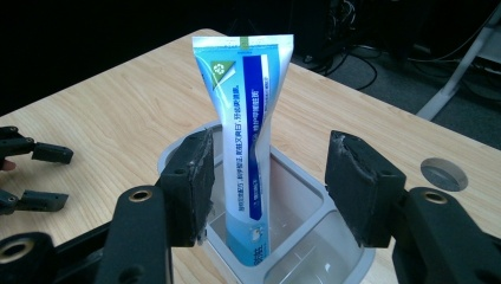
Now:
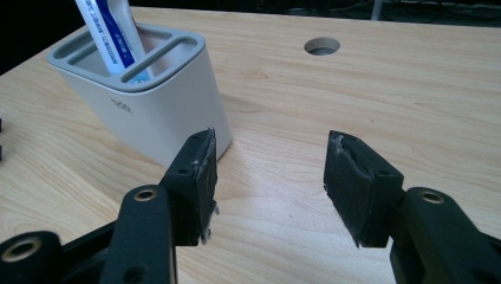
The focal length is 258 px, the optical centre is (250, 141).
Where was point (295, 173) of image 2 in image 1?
out of view
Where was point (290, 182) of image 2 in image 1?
out of view
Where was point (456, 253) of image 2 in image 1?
on the gripper
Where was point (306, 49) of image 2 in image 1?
[422, 168]
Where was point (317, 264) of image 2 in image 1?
out of view
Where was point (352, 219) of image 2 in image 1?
on the gripper
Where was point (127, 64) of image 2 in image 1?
[252, 213]
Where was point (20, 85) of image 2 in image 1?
[96, 104]
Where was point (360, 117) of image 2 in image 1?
out of view
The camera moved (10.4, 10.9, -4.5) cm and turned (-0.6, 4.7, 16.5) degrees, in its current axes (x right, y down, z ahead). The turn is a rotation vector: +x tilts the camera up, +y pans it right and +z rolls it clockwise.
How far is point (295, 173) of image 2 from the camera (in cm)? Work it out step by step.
In image 1: out of view, so can't triangulate
Estimated depth ~ 23.7 cm
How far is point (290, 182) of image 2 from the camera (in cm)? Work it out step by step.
In image 1: out of view, so can't triangulate
Estimated depth ~ 23.2 cm
